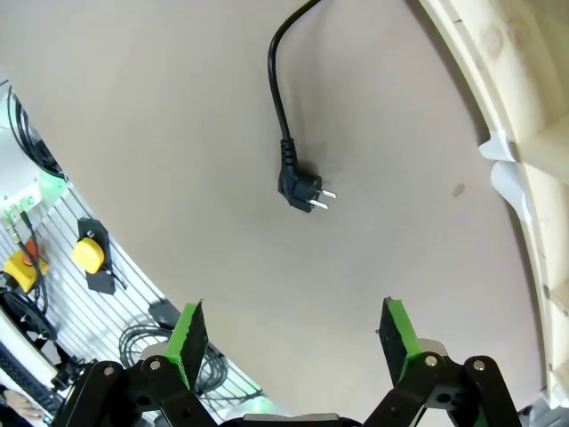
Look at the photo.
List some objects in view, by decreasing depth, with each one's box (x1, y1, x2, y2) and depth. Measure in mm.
- coiled black cable: [118, 324, 263, 403], 619 mm
- coiled black cable: [0, 288, 57, 341], 537 mm
- yellow emergency stop button: [72, 238, 104, 274], 487 mm
- coiled black cable: [6, 86, 66, 179], 427 mm
- black power plug: [268, 0, 336, 213], 289 mm

